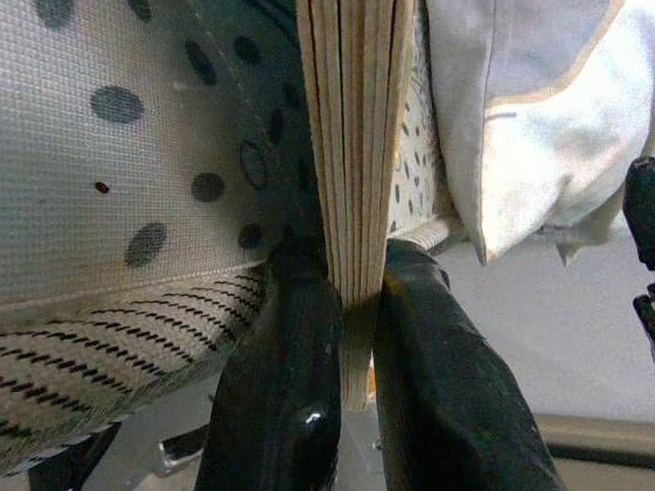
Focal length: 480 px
Question: Estimate the real-world distance between the stacked board pages at pixel (x=356, y=133) and point (x=29, y=141). Use a full sentence.
Answer: The 3D distance between the stacked board pages at pixel (x=356, y=133) and point (x=29, y=141) comes to 44 millimeters.

Question: need distance point (x=85, y=279) to point (x=9, y=21)
Use a full sentence.
Answer: Measured in 3D, the distance from point (x=85, y=279) to point (x=9, y=21) is 36 millimeters.

Question: What depth would a depth sensor at the camera report for the stacked board pages at pixel (x=356, y=133)? Use a full sentence.
Answer: The stacked board pages at pixel (x=356, y=133) sits 66 millimeters from the camera.

Question: Let me check the distance from point (x=136, y=322) to point (x=336, y=82). Use a full sentence.
Answer: The distance from point (x=136, y=322) to point (x=336, y=82) is 47 millimeters.

Question: What's the range from the camera to point (x=136, y=322)? Use a full sentence.
Answer: From where the picture was taken, point (x=136, y=322) is about 72 millimeters away.

